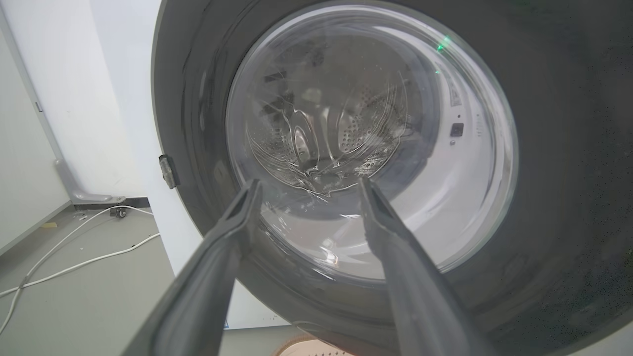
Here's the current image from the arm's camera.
**depth from camera for pixel [205, 66]
I need it in mm. Tell me briefly.**
287 mm, roughly.

**From this vantage point, how far off is pixel [47, 202] (mm)? Tell me briefly.**
860 mm from the camera.

**am i right that pixel [387, 128] is further from camera than pixel [127, 309]**
Nope

**what is distance of pixel [223, 124] to the camera
I need it in mm. Tell me briefly.**
336 mm.

**From the camera's viewpoint, is pixel [291, 107] closer in than pixel [98, 322]?**
Yep

**What distance is there between pixel [387, 128] and pixel [205, 66] (mm)? Tell me briefly.**
Roughly 282 mm.

